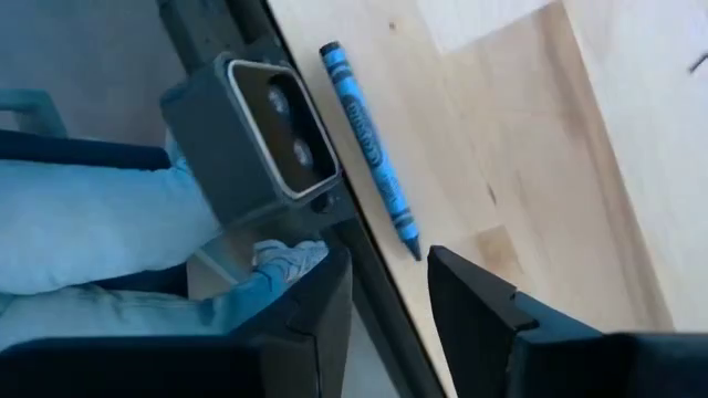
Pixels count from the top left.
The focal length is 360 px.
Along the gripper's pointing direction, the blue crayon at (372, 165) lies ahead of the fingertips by 0.04 m.
